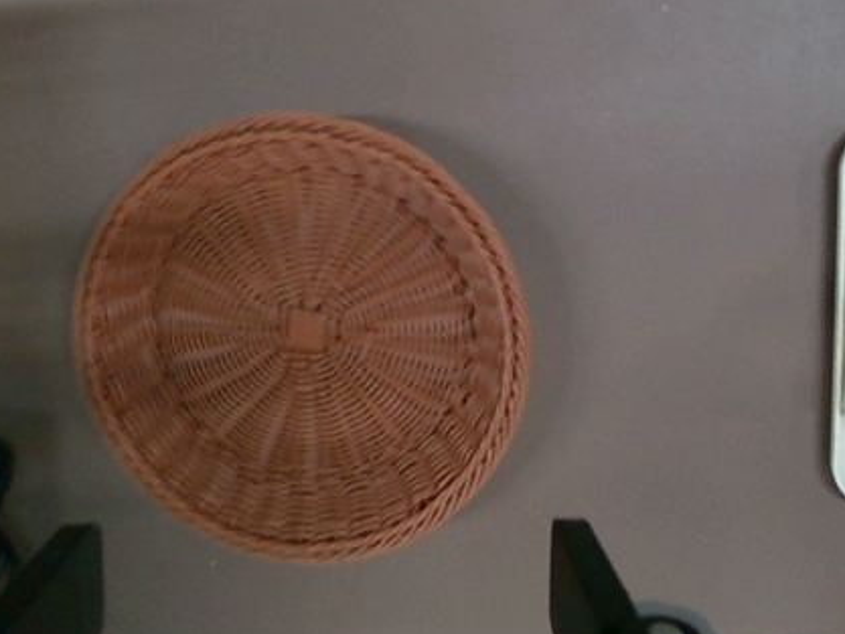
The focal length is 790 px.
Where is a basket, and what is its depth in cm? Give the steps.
Pixel: (302, 327)
Opposite edges: (140, 175), (467, 501)
Size in the image = sqrt((467 - 140)**2 + (501 - 175)**2) = 462 px
Actual size ~ 29.0 cm
Distance from the camera = focal length * actual size / size in the image = 790 * 29.0 / 462 = 49.6 cm
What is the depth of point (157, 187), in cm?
48.8
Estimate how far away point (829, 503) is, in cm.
54.4
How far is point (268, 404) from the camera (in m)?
0.543
